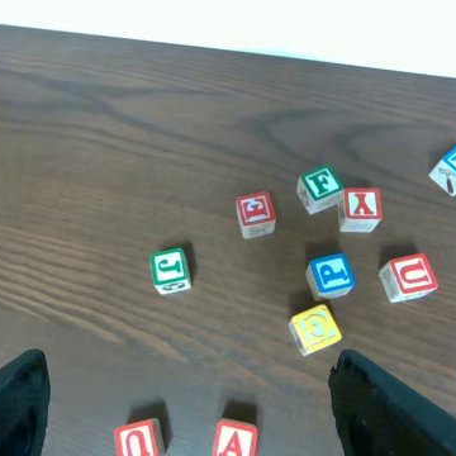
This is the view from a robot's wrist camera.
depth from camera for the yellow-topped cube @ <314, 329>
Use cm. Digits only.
32.6
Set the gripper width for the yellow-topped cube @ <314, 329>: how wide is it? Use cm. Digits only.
3.3
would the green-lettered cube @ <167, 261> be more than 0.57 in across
Yes
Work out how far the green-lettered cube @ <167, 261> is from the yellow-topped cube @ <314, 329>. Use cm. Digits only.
13.4
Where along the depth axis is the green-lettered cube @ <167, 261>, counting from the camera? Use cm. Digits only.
36.4
